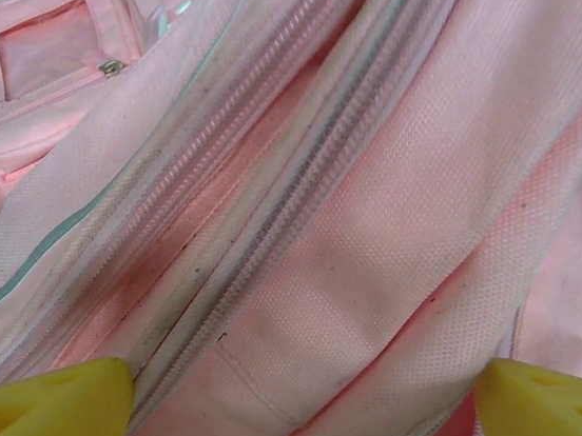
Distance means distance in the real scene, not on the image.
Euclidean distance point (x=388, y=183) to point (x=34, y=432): 3in.
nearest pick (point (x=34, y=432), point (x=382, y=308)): Point (x=34, y=432).
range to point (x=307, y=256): 4in.
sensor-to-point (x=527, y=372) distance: 3in.
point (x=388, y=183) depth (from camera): 4in.
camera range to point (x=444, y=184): 3in.
